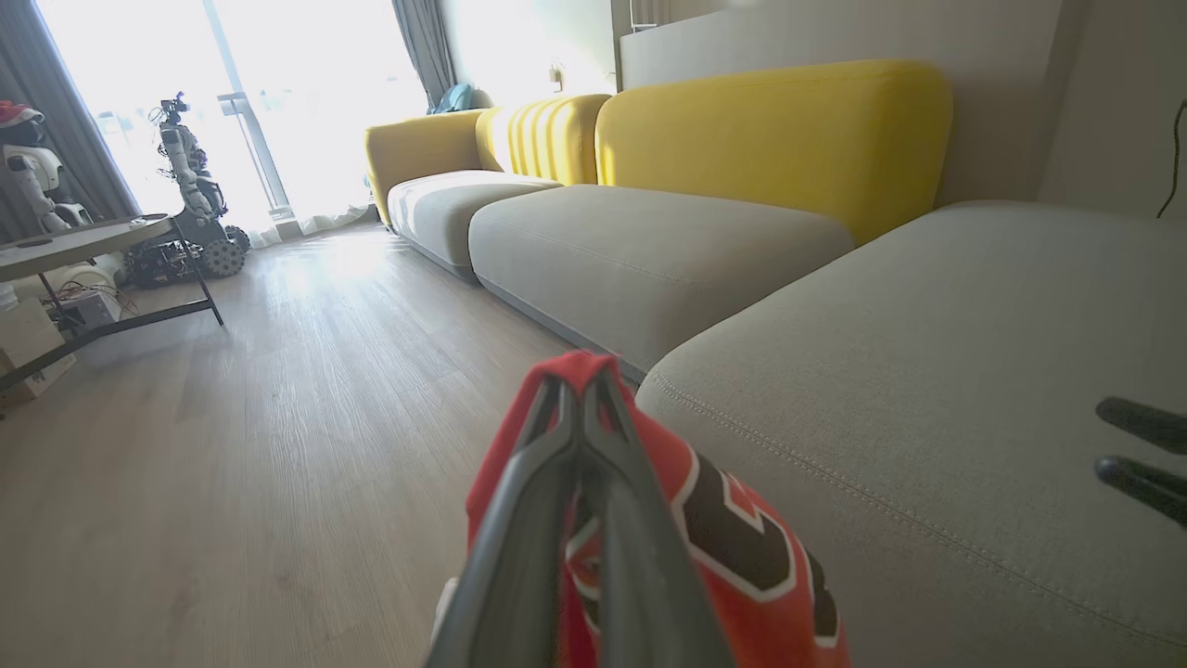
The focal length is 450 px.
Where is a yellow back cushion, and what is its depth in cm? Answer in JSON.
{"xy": [818, 137], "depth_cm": 109.3}
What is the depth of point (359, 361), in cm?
146.3
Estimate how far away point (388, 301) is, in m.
1.919
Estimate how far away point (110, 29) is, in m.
2.569
